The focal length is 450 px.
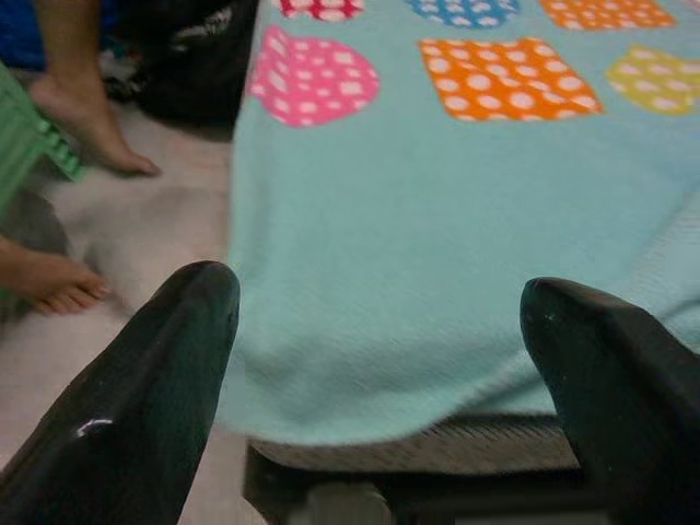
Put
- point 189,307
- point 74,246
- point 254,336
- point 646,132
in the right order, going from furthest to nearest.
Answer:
point 74,246
point 646,132
point 254,336
point 189,307

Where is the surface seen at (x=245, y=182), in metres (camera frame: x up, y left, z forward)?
(0.051, 0.069, 0.282)

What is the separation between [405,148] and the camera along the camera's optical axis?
320 millimetres

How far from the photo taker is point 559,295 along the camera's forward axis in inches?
3.36

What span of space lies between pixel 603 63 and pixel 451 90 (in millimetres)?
166

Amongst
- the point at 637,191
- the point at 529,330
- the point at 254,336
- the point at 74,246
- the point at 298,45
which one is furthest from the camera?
the point at 74,246

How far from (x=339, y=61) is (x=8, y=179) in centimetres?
69.2

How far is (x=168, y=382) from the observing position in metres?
0.065

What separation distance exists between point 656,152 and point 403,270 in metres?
0.231

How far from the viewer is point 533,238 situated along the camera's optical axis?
0.879ft

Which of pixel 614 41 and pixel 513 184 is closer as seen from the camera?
pixel 513 184

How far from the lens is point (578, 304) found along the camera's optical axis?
79 millimetres

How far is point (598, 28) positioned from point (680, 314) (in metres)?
0.370

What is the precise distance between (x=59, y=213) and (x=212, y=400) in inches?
36.82

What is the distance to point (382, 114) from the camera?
0.346 metres

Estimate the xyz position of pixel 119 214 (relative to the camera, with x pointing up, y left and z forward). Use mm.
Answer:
(90, 449, 849)

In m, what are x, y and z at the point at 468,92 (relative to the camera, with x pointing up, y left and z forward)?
(0.142, -0.097, 0.372)

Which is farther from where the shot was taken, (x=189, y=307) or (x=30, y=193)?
(x=30, y=193)

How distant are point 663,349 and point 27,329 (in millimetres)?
882

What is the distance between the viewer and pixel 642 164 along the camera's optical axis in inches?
12.62

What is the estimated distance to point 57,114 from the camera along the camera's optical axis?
0.806 m

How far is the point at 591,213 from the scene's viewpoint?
284mm

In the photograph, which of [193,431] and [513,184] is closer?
[193,431]
